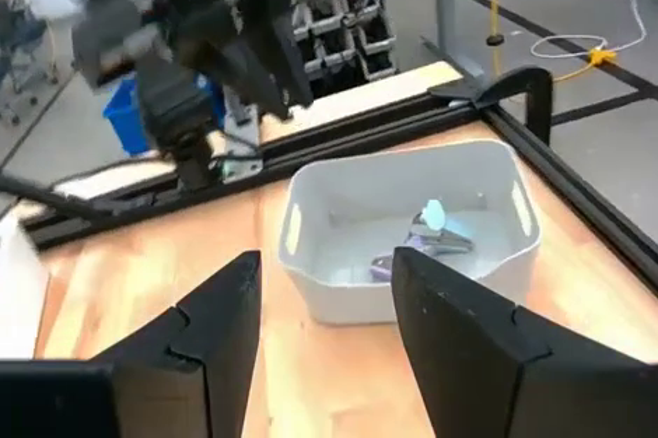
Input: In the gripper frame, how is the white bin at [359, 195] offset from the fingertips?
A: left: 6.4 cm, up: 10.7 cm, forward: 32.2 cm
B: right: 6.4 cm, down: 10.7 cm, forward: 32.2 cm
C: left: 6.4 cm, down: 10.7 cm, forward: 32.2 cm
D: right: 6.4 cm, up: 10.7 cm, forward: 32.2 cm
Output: B
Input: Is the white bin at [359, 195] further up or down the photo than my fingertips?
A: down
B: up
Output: B
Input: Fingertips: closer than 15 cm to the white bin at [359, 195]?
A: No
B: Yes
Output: A
